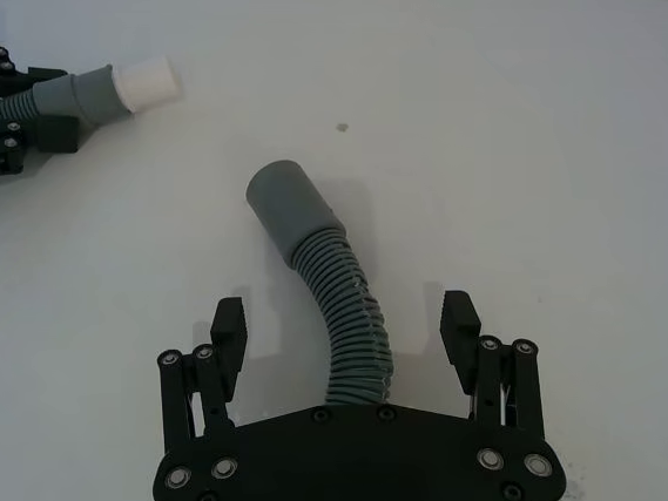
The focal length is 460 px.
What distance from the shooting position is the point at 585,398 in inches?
6.52

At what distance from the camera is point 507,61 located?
266 millimetres

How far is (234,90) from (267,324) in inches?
5.45

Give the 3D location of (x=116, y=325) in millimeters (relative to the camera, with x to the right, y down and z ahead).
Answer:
(-96, 33, 200)

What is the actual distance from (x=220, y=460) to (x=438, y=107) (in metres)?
0.213

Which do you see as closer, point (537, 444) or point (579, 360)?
point (537, 444)

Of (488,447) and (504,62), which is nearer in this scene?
(488,447)

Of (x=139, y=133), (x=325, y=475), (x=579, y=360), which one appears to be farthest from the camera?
(x=139, y=133)

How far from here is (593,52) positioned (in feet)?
0.870

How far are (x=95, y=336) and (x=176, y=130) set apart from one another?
0.114m

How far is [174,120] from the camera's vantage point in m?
0.249

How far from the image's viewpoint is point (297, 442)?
10.8 centimetres

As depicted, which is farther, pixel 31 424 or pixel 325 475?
pixel 31 424

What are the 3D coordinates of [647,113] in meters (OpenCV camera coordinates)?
(0.161, -0.071, 0.242)

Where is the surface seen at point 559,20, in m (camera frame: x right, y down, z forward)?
(0.133, -0.136, 0.277)

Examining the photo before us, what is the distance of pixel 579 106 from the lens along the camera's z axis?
0.249 meters

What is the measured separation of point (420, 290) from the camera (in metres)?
0.197

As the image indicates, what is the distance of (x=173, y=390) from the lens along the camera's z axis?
138 millimetres

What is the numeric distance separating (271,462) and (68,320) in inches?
5.75

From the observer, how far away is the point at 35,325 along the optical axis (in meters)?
0.202

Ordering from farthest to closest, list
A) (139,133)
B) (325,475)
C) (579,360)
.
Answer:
(139,133)
(579,360)
(325,475)

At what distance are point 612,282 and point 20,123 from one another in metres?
0.275

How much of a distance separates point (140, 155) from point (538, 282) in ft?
0.665
